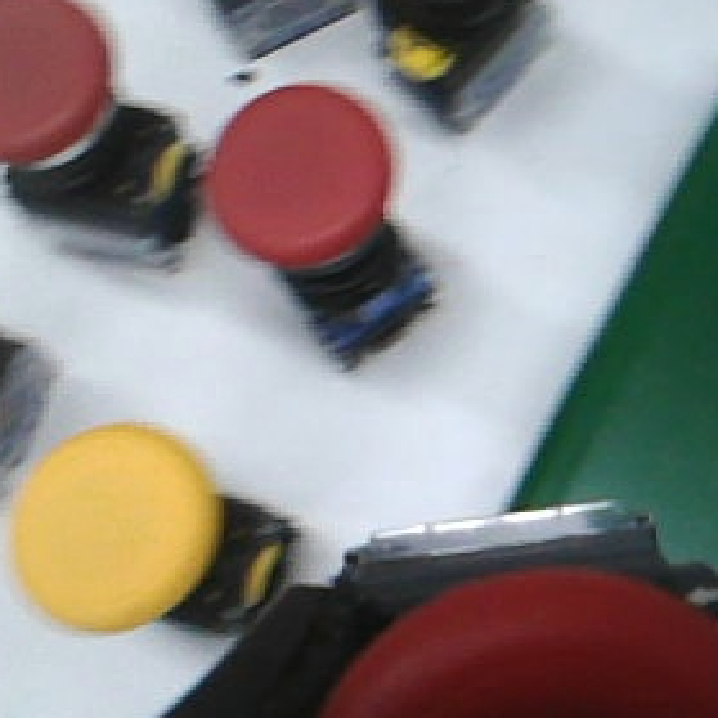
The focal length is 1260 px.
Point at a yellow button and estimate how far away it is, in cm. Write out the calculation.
Position in the image: (119, 515)
Edge pixels: (38, 604), (191, 451)
Size in pixels = √((191 − 38)² + (604 − 451)²) = 216 px
Physical size ≈ 3.8 cm
Depth = focal length × physical size ÷ size in pixels = 1260 × 3.8 ÷ 216 = 22.2 cm
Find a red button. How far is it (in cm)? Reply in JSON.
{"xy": [21, 65], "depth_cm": 25.6}
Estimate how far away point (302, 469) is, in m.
0.310
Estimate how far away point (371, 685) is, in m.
0.097
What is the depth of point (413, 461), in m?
0.310
